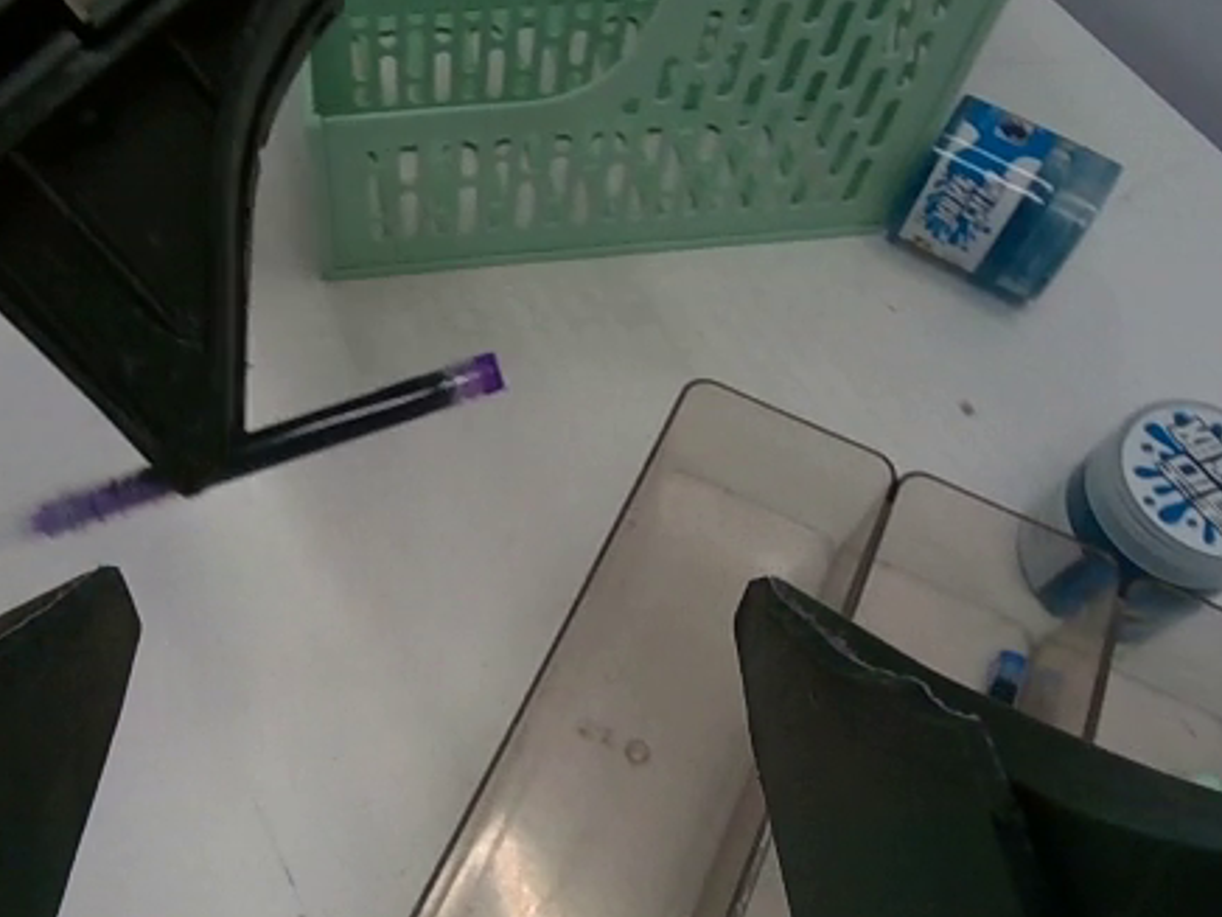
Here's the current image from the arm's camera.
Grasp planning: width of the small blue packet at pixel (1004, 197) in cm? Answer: 6.7 centimetres
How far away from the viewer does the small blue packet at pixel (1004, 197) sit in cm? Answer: 44.2 centimetres
